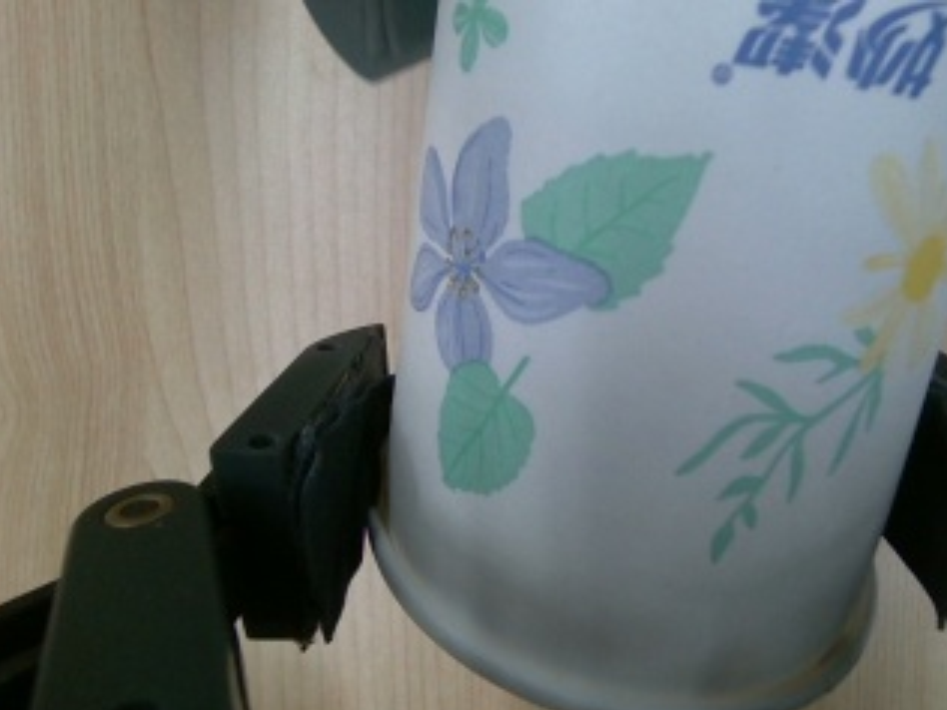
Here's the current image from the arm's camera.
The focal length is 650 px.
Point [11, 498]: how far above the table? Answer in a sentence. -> Measured up from the table, point [11, 498] is at 0.0 inches.
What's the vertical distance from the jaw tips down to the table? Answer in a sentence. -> To bring its tips level with the table, the hand must descend 3.0 inches.
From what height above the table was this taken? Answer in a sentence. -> The camera is 7.3 inches above the table.
